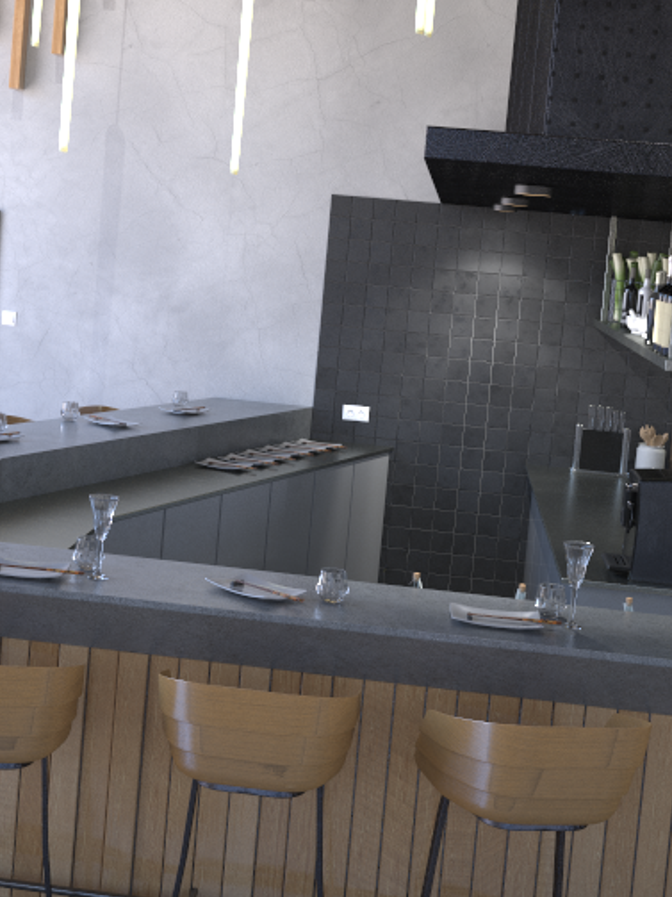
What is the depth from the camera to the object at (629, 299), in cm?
788.3
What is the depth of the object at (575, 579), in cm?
424.7
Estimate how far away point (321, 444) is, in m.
8.588
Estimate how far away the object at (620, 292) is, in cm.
842.1
